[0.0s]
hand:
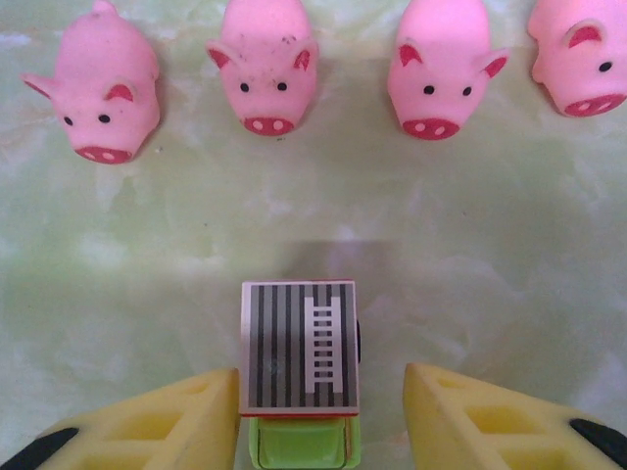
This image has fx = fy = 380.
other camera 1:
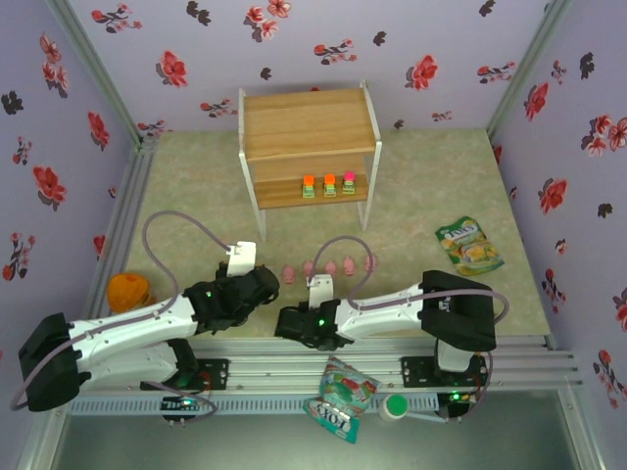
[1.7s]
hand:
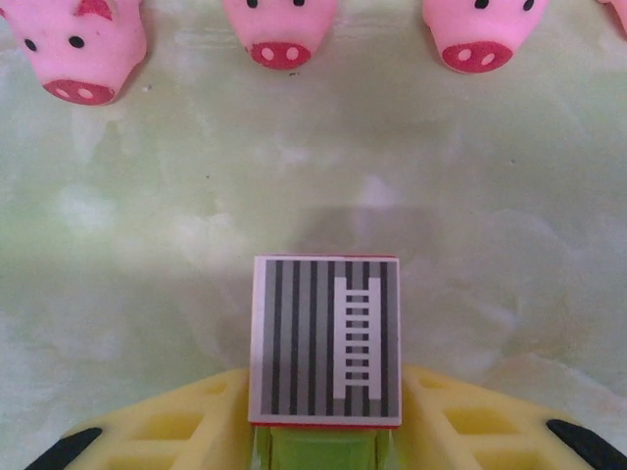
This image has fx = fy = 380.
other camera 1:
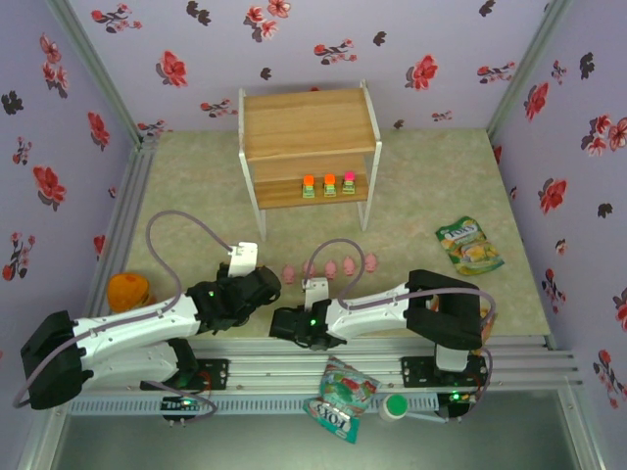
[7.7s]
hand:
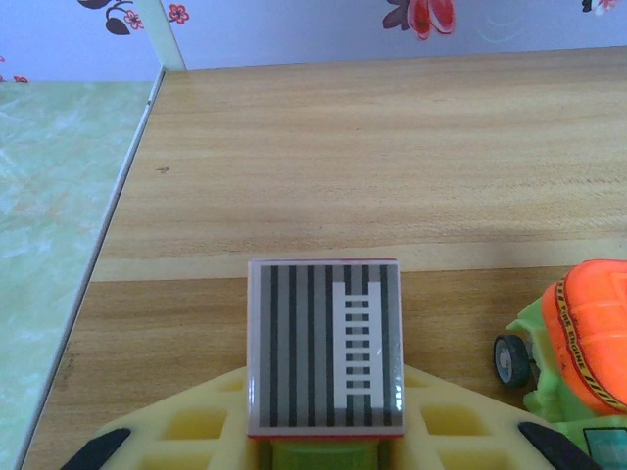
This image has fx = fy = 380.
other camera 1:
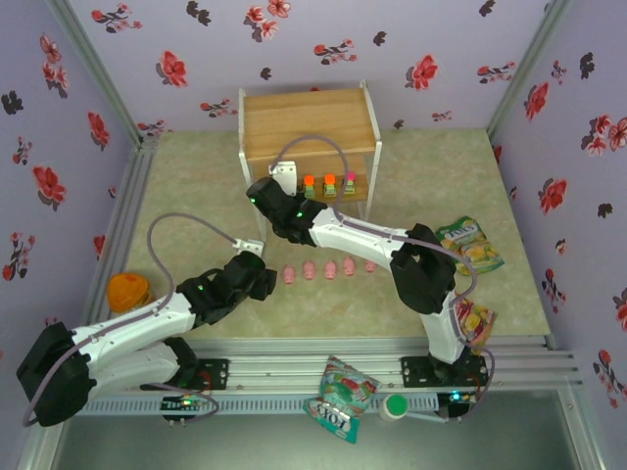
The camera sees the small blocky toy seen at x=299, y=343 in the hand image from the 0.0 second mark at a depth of 8 centimeters.
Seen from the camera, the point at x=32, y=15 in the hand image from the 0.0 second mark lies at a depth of 15 centimeters.
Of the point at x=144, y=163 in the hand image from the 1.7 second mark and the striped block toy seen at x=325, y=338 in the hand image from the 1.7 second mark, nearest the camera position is the striped block toy seen at x=325, y=338 in the hand image from the 1.7 second mark.
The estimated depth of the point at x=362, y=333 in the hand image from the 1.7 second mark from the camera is 7 centimeters.
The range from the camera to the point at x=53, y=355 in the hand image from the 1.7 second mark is 10 centimeters.
